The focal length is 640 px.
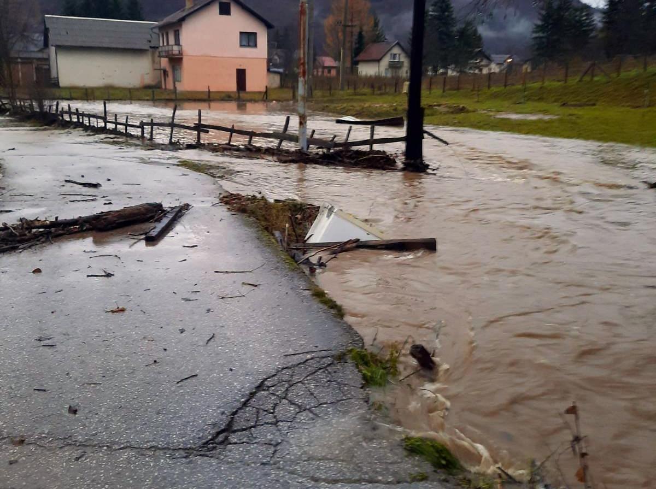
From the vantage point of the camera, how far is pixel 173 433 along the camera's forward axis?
3.76 m

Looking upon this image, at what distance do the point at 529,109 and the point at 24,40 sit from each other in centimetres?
4937

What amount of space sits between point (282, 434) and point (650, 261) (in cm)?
656

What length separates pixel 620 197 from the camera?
13.1 m

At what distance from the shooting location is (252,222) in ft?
29.9

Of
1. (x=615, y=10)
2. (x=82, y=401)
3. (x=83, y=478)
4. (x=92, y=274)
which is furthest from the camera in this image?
(x=615, y=10)

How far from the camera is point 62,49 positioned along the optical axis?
63344mm

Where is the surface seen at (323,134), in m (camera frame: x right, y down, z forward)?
(-0.17, -4.68, 27.38)

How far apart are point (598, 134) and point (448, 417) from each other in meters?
23.0

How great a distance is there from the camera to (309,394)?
13.9 feet

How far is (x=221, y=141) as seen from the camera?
76.1ft

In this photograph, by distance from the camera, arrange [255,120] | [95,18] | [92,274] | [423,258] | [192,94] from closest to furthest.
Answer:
[92,274] < [423,258] < [255,120] < [192,94] < [95,18]

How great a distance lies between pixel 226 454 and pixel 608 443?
240cm

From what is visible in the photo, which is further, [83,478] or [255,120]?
[255,120]

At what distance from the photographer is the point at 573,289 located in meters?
7.26

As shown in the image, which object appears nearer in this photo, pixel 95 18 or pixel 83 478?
pixel 83 478

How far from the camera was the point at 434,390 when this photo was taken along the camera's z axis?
15.3 ft

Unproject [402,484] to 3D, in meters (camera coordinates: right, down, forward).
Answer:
(0.38, 1.24, 3.32)

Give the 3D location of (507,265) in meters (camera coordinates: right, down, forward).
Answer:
(2.29, 0.27, 8.21)

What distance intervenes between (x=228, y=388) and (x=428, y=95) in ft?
147

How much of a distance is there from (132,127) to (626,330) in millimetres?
20516

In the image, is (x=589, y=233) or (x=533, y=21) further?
(x=533, y=21)

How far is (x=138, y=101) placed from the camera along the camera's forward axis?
168 feet
